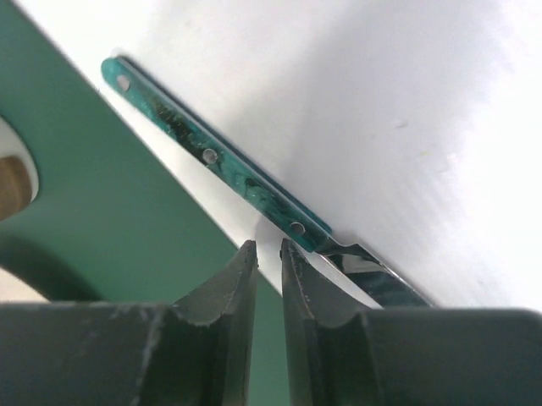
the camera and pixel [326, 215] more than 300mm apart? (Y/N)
N

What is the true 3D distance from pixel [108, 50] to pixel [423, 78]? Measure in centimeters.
roughly 12.2cm

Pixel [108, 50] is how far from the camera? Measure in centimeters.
Approximately 13.5cm.

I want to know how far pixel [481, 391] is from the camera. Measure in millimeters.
Somewhere near 29mm.

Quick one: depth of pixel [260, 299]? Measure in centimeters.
17.3cm, roughly.

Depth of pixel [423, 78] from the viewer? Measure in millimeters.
Around 99mm.

